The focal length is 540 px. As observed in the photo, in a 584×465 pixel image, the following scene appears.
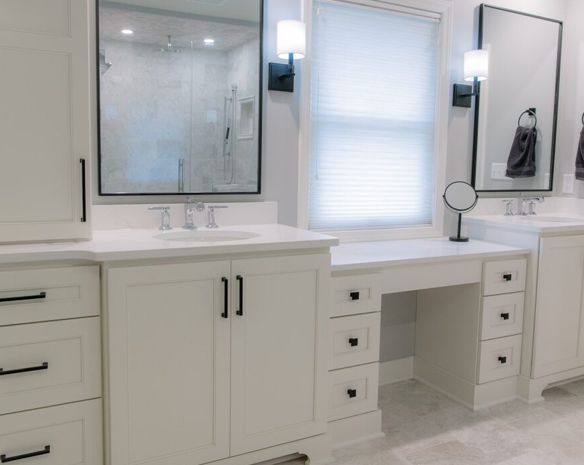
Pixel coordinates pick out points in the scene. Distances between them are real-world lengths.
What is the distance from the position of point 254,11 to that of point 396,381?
6.61 feet

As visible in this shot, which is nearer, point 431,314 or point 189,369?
point 189,369

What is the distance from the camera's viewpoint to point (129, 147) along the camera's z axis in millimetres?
2168

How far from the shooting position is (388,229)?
2.83 meters

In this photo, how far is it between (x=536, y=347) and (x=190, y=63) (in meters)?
2.12

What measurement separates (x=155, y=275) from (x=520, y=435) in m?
1.74

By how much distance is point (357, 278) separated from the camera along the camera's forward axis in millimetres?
2193

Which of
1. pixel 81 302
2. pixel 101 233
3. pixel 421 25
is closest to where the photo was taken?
pixel 81 302

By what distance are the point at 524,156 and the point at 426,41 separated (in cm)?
96

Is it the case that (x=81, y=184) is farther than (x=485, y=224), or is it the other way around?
(x=485, y=224)

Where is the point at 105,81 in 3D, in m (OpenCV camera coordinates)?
(-0.72, -0.58, 2.10)

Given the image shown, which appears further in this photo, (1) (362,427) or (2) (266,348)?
(1) (362,427)

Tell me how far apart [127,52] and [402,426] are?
1981 millimetres

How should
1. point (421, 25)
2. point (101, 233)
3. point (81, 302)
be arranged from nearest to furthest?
point (81, 302) < point (101, 233) < point (421, 25)

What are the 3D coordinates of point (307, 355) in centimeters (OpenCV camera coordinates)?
(6, 46, 204)

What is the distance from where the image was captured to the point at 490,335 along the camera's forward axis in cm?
261

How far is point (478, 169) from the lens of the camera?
121 inches

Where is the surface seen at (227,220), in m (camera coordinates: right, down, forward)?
(-0.28, -0.05, 2.37)

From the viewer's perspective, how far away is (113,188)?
216 cm

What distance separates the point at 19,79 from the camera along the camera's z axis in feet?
5.68

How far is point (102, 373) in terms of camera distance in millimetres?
1763

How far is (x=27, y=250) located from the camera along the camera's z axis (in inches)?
64.9

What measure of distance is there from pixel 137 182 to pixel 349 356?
111 cm
